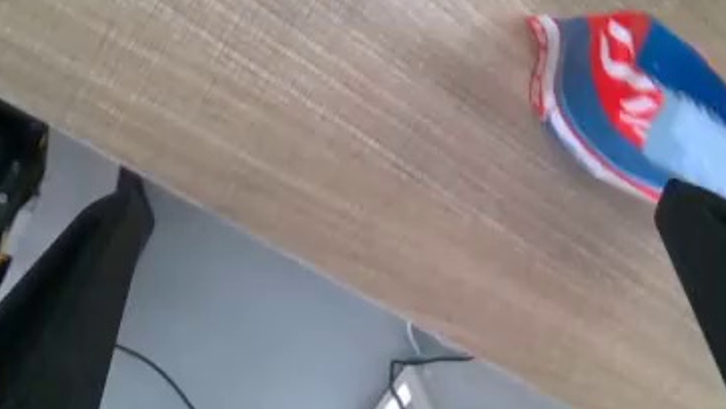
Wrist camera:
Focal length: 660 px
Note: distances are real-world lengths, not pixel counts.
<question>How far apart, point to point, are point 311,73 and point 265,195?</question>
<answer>Best guess: 6 cm.</answer>
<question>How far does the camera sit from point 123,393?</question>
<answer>The depth is 113 cm.</answer>
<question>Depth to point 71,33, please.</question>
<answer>That's 27 cm.</answer>
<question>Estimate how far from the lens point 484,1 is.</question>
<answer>Its depth is about 29 cm.</answer>
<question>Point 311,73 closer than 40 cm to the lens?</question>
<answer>Yep</answer>
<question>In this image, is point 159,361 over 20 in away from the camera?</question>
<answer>Yep</answer>
